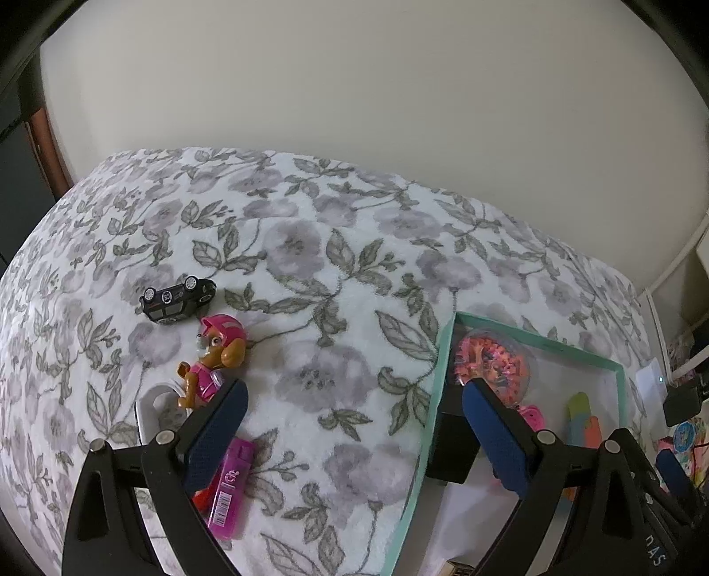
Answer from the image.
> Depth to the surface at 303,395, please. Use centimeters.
Looks like 18.7 centimeters.
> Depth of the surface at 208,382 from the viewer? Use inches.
Around 6.4 inches.
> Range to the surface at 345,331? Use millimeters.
218 millimeters from the camera.
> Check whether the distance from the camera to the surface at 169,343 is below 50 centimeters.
yes
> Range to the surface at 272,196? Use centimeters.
That's 30.9 centimeters.
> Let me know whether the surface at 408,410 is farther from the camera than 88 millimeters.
yes
